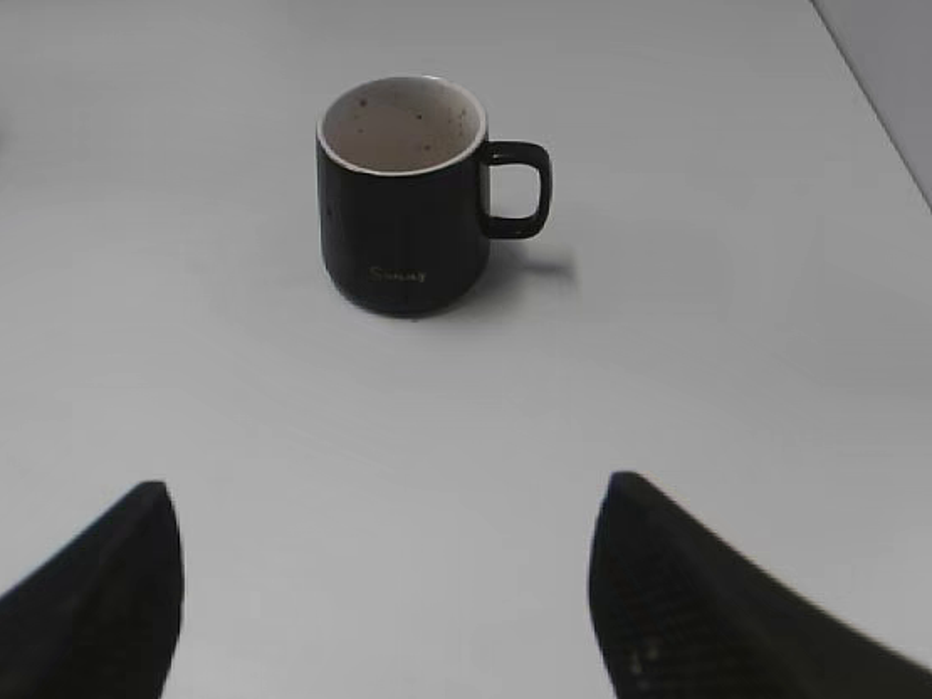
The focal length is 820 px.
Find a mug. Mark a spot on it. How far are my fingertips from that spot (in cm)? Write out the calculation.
Where the fingertips would meet: pixel (390, 545), depth ≈ 12.1 cm
Mug: pixel (407, 155), depth ≈ 43.7 cm
Forward = object depth - fingertip depth = 43.7 - 12.1 = 31.6 cm
Right of the fingertips ≈ 0.6 cm
Down from the fingertips ≈ -14.1 cm
Total distance = √(forward² + right² + down²) = √(31.6² + 0.6² + (-14.1)²) = 34.6 cm
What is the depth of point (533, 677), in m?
0.314
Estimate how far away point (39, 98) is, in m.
0.545
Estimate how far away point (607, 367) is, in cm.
40.2
